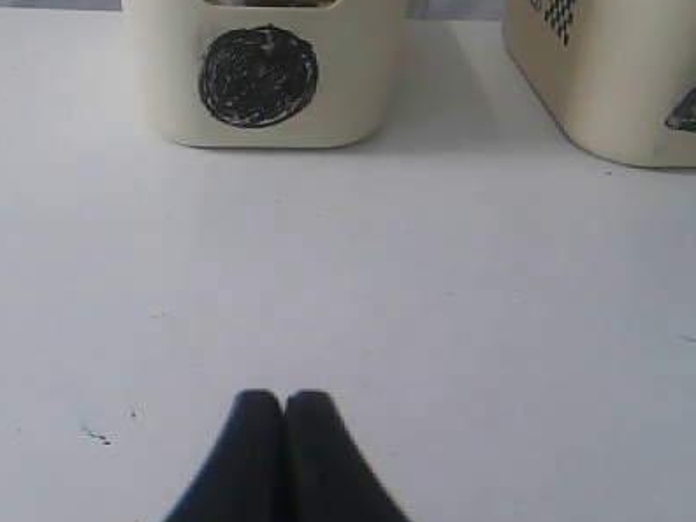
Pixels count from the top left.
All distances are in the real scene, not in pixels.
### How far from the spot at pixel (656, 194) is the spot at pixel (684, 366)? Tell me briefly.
Just about 147 millimeters.

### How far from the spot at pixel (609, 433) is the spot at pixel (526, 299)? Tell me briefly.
Just about 83 millimeters.

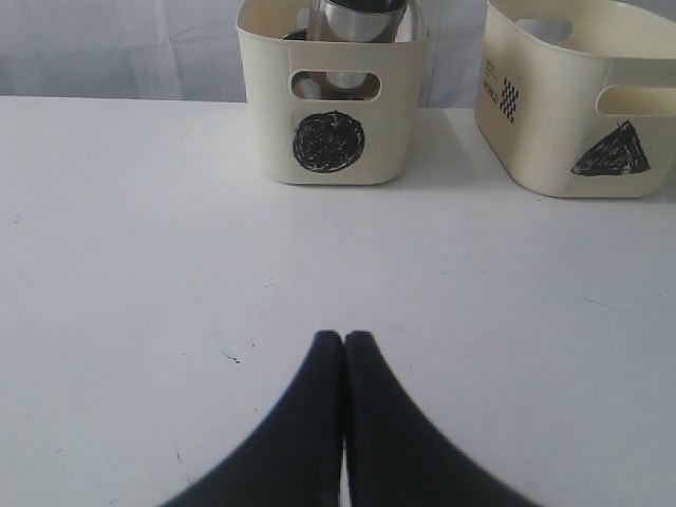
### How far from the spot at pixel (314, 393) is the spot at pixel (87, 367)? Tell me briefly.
Just about 283 millimeters.

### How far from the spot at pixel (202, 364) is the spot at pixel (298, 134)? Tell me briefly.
Just about 234 millimeters.

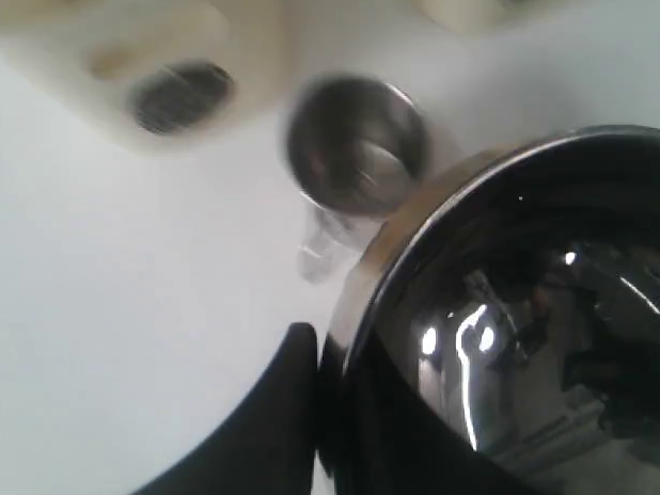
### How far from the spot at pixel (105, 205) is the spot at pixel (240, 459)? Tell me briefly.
Just about 354 millimeters.

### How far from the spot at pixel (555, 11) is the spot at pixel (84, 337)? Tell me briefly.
Just about 400 millimeters.

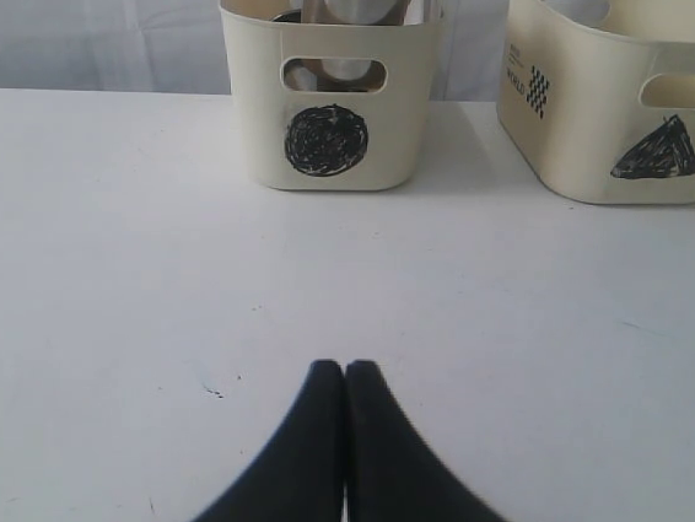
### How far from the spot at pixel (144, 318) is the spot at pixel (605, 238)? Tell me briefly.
Just about 349 millimeters.

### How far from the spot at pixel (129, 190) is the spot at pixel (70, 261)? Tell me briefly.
Just about 103 millimeters.

